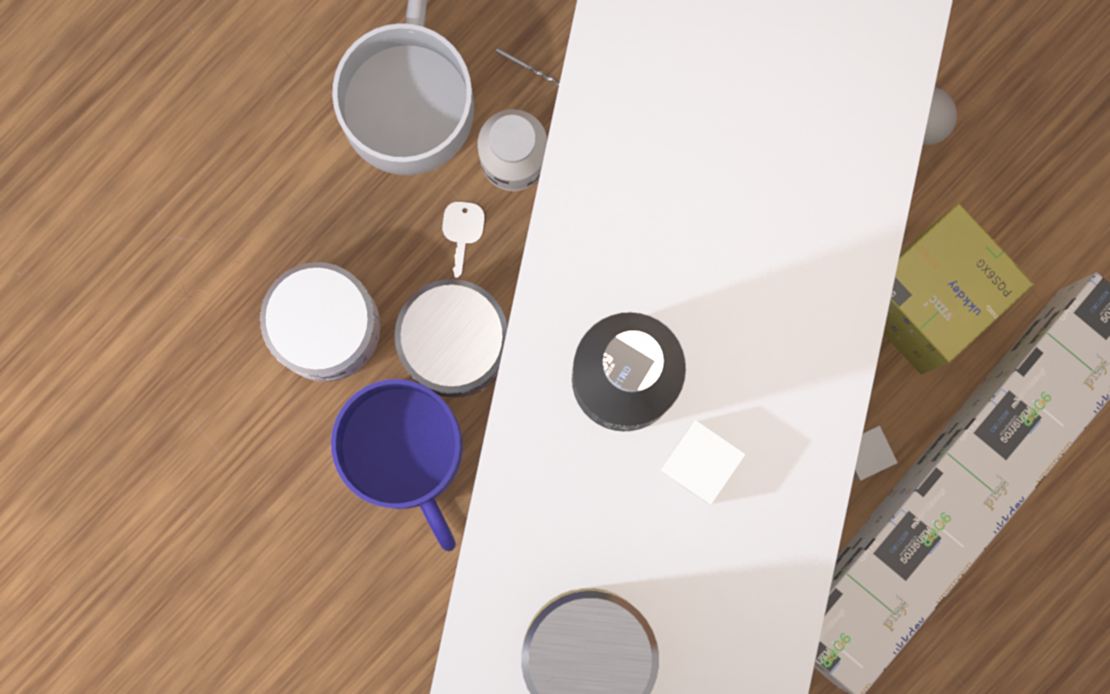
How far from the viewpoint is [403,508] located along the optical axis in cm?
267.6

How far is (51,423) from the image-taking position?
105.88 inches

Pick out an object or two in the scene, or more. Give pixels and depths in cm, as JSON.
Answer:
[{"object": "key", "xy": [462, 228], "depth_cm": 269.3}]

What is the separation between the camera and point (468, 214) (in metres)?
2.693

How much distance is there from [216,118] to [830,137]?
0.600 metres

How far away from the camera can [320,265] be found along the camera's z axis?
2.587m

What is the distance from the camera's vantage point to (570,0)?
270.3cm

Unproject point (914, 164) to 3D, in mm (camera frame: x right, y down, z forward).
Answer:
(203, -103, 2241)

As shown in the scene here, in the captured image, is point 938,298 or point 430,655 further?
point 430,655

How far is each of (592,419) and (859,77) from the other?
0.248m

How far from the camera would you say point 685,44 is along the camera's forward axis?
2.244 m

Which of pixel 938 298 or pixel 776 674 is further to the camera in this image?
pixel 938 298

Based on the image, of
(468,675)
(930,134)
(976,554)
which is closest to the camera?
(468,675)

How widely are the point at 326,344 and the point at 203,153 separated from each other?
0.196 meters

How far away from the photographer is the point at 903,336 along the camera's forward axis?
260.1cm

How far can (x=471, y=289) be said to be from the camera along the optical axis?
2584 millimetres

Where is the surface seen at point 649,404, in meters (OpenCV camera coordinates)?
(0.050, 0.030, 2.075)

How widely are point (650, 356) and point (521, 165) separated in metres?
0.601
